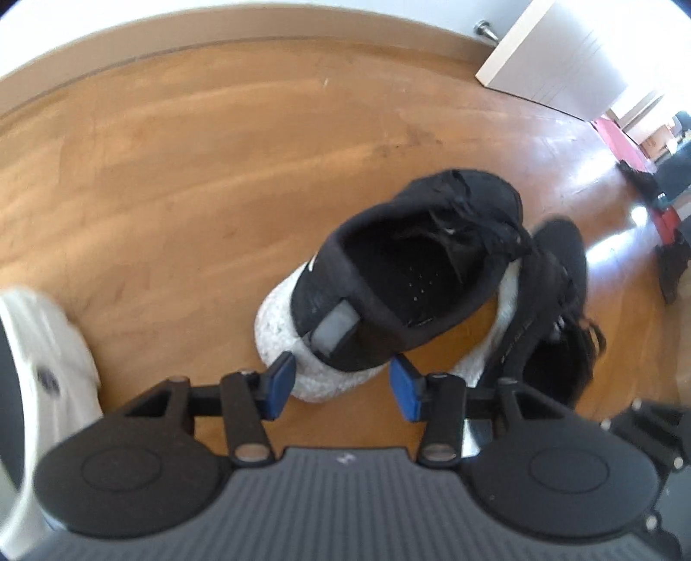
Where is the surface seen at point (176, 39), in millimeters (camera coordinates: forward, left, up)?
(258, 208, 306)

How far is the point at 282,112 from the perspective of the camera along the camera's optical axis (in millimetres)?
281

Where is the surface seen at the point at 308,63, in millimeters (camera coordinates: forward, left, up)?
(329, 49, 288)

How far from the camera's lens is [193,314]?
0.637ft

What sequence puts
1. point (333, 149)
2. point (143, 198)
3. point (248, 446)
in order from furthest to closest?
point (333, 149) > point (143, 198) > point (248, 446)

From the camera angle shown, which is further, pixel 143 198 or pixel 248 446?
pixel 143 198

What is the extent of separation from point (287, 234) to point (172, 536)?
0.218 m

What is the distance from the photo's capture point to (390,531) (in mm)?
41

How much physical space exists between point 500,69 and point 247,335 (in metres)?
0.624

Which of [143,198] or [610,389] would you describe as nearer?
[143,198]

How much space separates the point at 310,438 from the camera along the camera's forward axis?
0.195 metres

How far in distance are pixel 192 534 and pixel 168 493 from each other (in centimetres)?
1.2

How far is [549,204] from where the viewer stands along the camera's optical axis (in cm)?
41.2

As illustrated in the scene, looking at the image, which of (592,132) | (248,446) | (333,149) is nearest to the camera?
(248,446)

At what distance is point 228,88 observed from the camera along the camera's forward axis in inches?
10.77

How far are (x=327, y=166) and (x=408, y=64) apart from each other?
0.310m

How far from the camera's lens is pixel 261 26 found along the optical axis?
30.6 centimetres

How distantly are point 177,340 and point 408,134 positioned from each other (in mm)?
316

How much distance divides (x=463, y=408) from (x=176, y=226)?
21.7 centimetres

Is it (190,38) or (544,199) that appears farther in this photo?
(544,199)

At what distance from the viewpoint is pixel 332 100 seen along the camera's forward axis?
0.313 meters

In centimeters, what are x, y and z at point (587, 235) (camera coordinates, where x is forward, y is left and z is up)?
(43.7, -41.8, 9.5)

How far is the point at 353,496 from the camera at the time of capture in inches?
1.93
